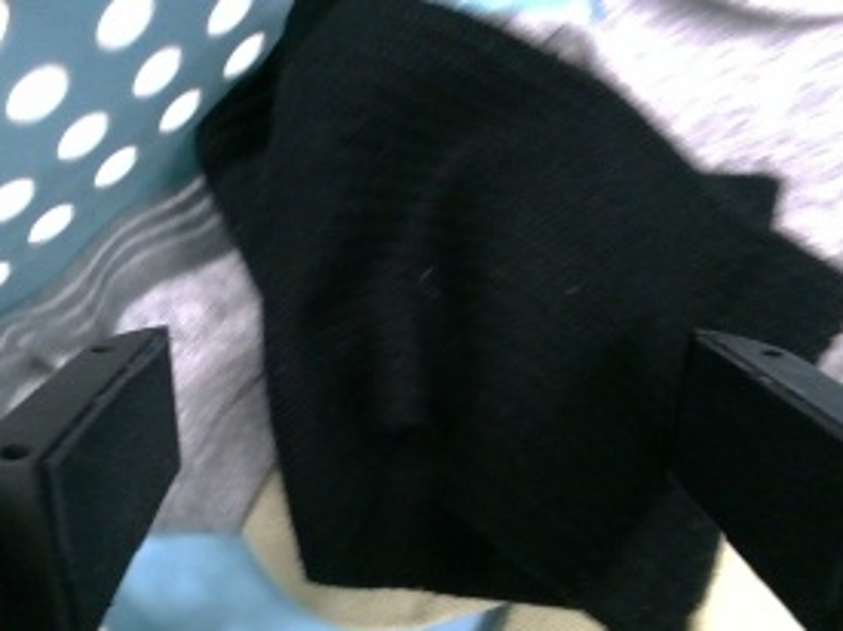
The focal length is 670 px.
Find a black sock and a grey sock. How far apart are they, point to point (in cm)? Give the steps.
Black sock: at (498, 307), depth ≈ 9.9 cm
Grey sock: at (191, 353), depth ≈ 11.6 cm
Difference across the image ≈ 5.1 cm
Depth difference = 11.6 - 9.9 = 1.7 cm
Straight-line distance = √(difference across the image² + depth difference²) = √(5.1² + 1.7²) = 5.4 cm
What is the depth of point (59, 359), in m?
0.116
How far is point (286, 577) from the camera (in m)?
0.129
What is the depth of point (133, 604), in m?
0.138
